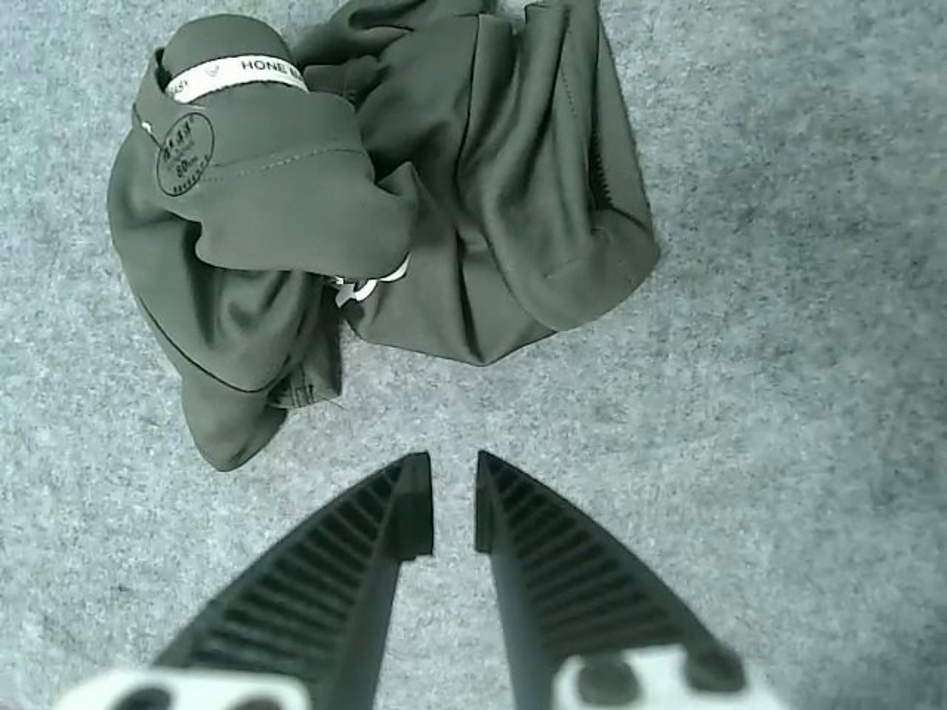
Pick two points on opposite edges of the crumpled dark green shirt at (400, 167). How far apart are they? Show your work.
Physical size ≈ 15.7 cm
Edge pixels: (127, 280), (617, 79)
Size in pixels = sqrt((617 - 127)^2 + (280 - 79)^2) = 530 px
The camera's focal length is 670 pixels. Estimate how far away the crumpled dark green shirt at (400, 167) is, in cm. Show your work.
Distance from the camera = focal length * physical size / size in pixels = 670 * 15.7 / 530 = 19.8 cm
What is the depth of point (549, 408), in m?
0.221
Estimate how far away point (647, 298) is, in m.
0.212
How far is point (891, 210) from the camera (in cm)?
20.2
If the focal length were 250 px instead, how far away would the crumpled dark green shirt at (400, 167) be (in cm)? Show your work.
Distance from the camera = focal length * physical size / size in pixels = 250 * 15.7 / 530 = 7.4 cm
